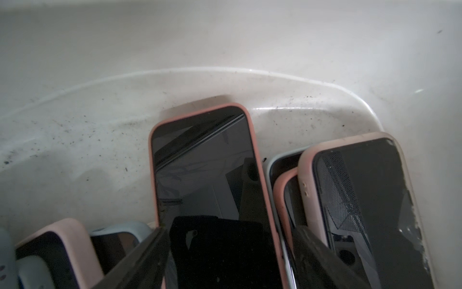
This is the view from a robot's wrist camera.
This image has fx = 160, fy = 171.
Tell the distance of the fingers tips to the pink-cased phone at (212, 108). 73 millimetres
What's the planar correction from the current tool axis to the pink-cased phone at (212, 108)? left by 11 millimetres / up by 60 millimetres
